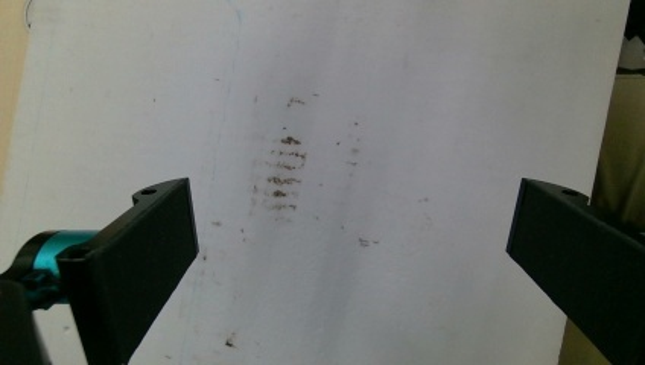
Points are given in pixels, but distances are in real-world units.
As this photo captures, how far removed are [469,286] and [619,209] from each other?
28.0 centimetres

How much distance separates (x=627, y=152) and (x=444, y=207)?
0.27m

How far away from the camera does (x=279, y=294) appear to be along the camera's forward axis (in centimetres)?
27.7

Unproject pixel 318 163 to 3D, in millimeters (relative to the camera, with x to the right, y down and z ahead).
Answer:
(-3, -16, 275)

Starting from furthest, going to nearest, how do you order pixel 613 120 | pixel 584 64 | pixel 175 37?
pixel 613 120 > pixel 175 37 > pixel 584 64

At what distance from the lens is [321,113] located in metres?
0.28

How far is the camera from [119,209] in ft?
0.97

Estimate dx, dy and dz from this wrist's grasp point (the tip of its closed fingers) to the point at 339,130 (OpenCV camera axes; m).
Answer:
(0.005, -0.051, 0.160)

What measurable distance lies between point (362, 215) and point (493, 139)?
4.70 inches

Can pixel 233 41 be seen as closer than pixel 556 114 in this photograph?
No

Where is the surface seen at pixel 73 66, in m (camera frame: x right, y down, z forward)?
(-0.229, -0.107, 0.301)

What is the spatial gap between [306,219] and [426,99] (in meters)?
0.14

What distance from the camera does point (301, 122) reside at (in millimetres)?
277

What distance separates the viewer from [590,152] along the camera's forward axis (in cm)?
25.2

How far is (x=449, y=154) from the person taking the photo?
0.26m

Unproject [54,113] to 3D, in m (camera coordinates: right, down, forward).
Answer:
(-0.249, -0.064, 0.303)

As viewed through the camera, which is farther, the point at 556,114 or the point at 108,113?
the point at 108,113

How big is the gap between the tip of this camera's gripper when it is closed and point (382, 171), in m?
0.16

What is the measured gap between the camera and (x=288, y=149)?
27.8cm

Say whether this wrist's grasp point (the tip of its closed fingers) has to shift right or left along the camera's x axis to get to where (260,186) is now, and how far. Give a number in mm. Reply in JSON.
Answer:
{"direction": "left", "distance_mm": 62}

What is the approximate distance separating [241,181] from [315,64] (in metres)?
0.12

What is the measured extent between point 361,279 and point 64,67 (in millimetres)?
328

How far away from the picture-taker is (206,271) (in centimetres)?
28.4

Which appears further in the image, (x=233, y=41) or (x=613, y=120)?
(x=613, y=120)

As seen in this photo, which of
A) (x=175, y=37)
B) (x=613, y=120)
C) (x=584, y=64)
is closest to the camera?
(x=584, y=64)

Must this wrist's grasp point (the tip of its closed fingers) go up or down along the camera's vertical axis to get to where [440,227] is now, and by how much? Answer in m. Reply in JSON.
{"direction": "down", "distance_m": 0.028}

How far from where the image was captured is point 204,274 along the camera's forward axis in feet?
0.93
